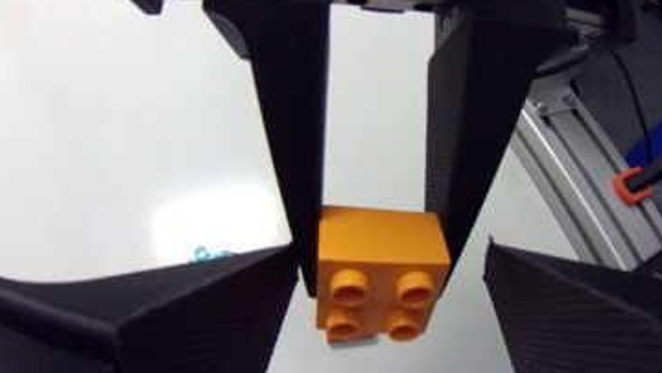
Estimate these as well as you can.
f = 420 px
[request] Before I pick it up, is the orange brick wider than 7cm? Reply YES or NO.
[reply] NO
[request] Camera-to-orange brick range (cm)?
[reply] 9.4cm
